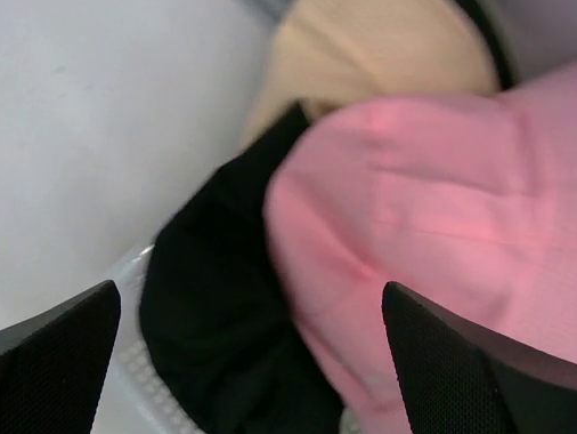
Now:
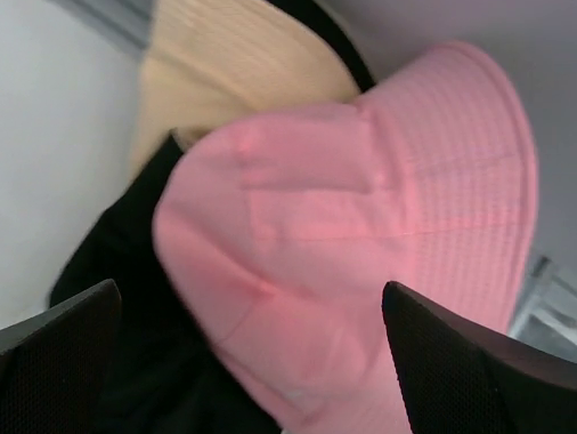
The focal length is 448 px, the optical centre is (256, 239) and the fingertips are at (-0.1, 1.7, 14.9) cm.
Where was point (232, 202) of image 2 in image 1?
[357, 181]
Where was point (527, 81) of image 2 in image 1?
out of view
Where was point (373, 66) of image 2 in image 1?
[521, 63]
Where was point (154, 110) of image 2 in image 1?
[283, 77]
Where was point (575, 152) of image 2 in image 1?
out of view
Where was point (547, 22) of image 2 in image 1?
out of view
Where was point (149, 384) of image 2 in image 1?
[229, 340]
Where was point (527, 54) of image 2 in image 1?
out of view
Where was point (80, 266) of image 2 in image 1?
[188, 219]
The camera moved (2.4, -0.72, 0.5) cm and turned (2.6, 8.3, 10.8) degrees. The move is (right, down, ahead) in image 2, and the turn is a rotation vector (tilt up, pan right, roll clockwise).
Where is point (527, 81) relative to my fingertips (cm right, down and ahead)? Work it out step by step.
Match in image 1: out of view, so can't triangulate
Depth by eye ≈ 26.2 cm
Right of the camera ≈ 16.1 cm
Down from the camera ≈ -9.4 cm
From the fingertips = (right, down, depth) − fingertips = (16.1, -9.4, 26.2) − (-0.1, 1.7, 14.9) = (16.2, -11.1, 11.3) cm
Between the fingers? no
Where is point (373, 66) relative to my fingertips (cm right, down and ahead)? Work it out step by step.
Match in image 1: (521, 63)
Lens distortion: small, but there's too little parallax to triangulate reliably
Depth by eye ≈ 33.3 cm
Right of the camera = (x − centre x) × depth / focal length = (373 − 256) × 33.3 / 448 = 8.7 cm
Down from the camera = (y − centre y) × depth / focal length = (66 − 239) × 33.3 / 448 = -12.9 cm
From the fingertips = (right, down, depth) − fingertips = (8.7, -12.9, 33.3) − (-0.1, 1.7, 14.9) = (8.8, -14.6, 18.4) cm
Between the fingers? no
